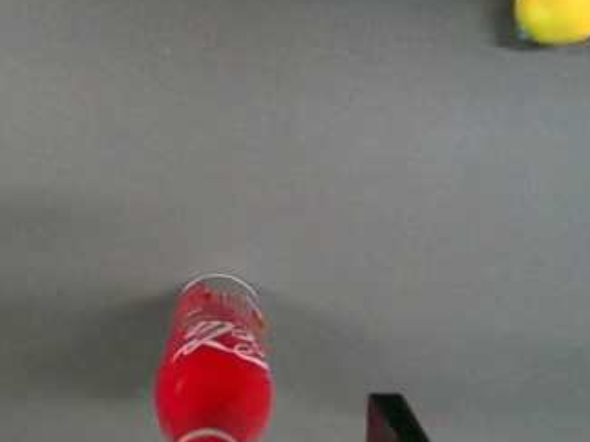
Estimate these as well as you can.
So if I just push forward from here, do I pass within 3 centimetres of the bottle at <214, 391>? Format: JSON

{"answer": false}

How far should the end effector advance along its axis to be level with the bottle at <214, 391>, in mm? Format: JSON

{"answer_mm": 117}

